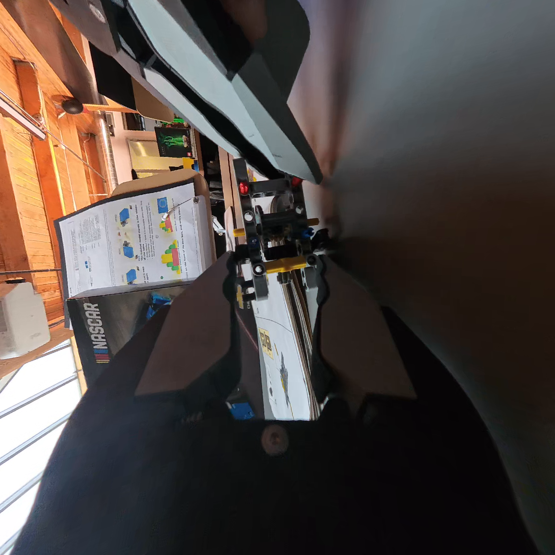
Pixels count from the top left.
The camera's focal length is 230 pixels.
- Could you tell me how far apart the spot at pixel (345, 234) and the spot at pixel (383, 420) really are? Tell me briefly.
- 9.2 centimeters
- Could you tell me how far apart the spot at pixel (183, 4) and the spot at pixel (216, 240) really are? Tell me briefly.
- 69.5 centimeters
- Could you tell me how far apart the spot at pixel (199, 405) and the spot at pixel (7, 428) really are? Tell me briefly.
- 638.5 centimeters
- What's the camera's distance to the spot at pixel (183, 4)? Tell me briefly.
- I'd estimate 7.1 centimeters.
